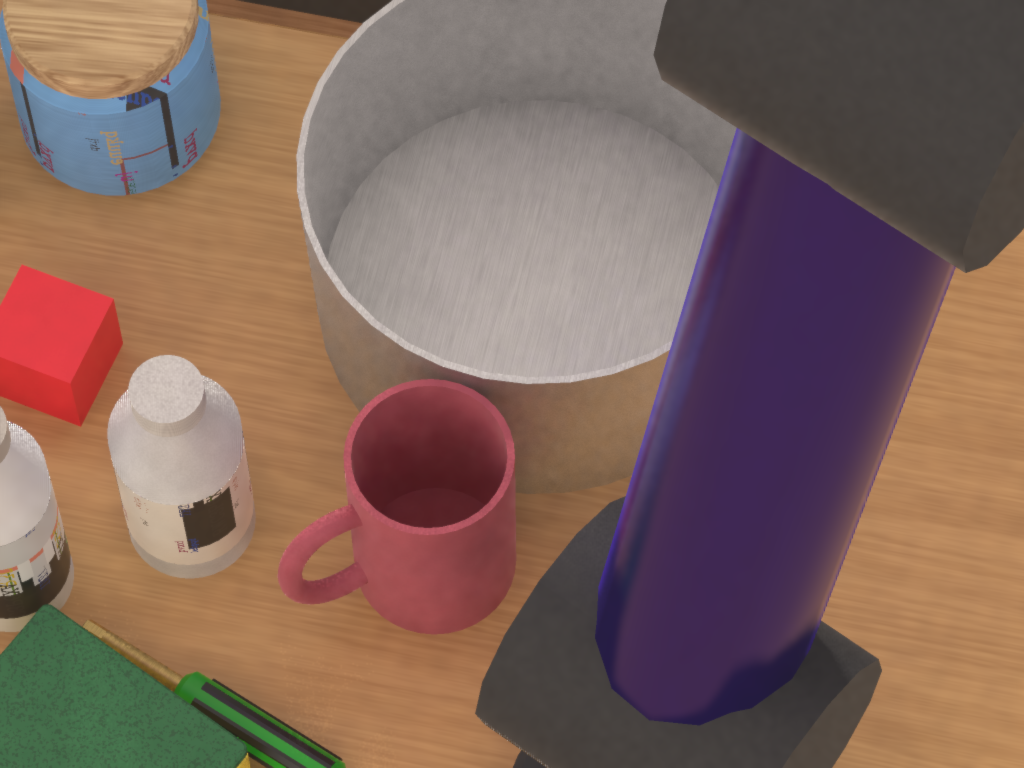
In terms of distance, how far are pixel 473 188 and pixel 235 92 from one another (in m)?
0.119

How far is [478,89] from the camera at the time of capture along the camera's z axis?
175.6 cm

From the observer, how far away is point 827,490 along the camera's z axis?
1304 millimetres

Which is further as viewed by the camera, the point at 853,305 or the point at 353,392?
the point at 353,392

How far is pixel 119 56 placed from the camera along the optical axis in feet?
5.491

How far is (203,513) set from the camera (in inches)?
63.80

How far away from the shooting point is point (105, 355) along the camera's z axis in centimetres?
170.5

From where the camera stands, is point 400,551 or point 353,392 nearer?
point 400,551

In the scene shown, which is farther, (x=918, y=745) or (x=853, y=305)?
(x=918, y=745)

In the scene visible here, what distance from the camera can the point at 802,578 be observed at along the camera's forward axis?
1.345 metres

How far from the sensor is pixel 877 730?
1.646 metres

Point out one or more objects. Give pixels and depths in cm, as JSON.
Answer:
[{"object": "block", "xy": [56, 344], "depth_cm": 167.7}, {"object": "mug", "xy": [422, 482], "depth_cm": 168.4}]

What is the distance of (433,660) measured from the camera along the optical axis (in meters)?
1.660

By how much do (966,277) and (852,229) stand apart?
0.548 meters

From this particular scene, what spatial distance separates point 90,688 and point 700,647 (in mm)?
345

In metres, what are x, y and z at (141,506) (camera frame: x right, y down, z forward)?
(-0.151, 0.050, 1.619)

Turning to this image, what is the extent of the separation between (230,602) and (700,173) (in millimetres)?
286

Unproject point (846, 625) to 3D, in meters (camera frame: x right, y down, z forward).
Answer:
(0.140, 0.101, 1.666)
